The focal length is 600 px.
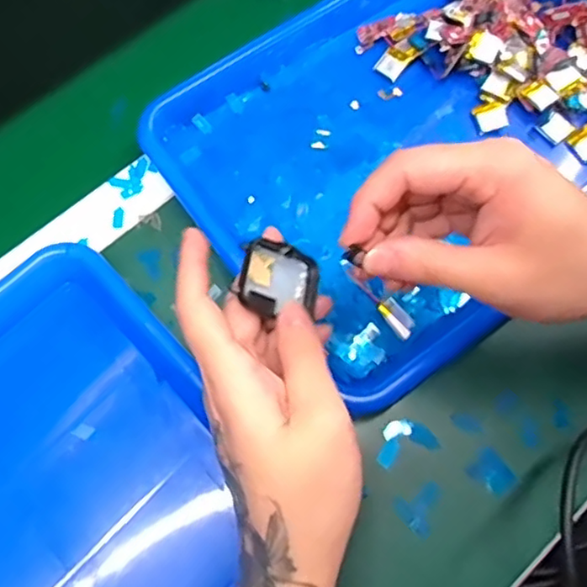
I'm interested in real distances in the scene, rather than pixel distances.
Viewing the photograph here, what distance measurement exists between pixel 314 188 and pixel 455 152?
162mm

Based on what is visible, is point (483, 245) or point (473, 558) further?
point (473, 558)

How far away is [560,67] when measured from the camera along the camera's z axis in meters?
0.423

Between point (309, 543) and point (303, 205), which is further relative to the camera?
point (303, 205)

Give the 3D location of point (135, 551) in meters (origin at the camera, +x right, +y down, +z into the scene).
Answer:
(-0.088, 0.138, 0.345)

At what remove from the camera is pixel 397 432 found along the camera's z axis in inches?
14.50

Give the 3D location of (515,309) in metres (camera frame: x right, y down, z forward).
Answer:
(0.093, 0.005, 0.268)

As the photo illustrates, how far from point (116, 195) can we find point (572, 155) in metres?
0.317

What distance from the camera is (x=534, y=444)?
369 mm

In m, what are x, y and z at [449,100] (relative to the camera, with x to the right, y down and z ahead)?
(0.110, -0.140, 0.426)

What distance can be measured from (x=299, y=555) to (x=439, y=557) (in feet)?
0.431

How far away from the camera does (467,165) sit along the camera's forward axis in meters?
0.250

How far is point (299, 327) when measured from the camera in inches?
11.36

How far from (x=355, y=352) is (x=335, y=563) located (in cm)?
13.8

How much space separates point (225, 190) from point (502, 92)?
0.684ft

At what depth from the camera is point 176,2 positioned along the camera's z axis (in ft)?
5.355

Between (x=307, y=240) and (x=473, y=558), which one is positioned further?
(x=307, y=240)

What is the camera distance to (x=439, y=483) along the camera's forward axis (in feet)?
1.184

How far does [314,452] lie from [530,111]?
298 mm

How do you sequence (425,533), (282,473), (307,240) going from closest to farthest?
(282,473) → (425,533) → (307,240)

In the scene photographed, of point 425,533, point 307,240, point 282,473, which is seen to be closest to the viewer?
point 282,473

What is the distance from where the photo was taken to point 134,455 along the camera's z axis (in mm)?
361

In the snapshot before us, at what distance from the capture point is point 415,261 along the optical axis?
0.895ft
